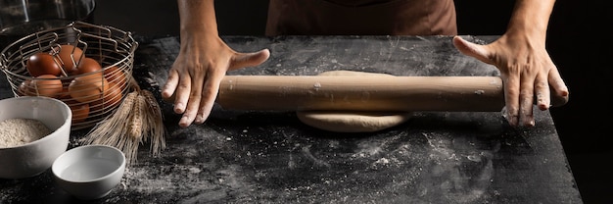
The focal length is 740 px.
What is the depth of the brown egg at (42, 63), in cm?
135.7
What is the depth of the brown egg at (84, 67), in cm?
135.5
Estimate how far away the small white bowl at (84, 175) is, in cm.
118.4
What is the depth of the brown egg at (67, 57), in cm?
137.6
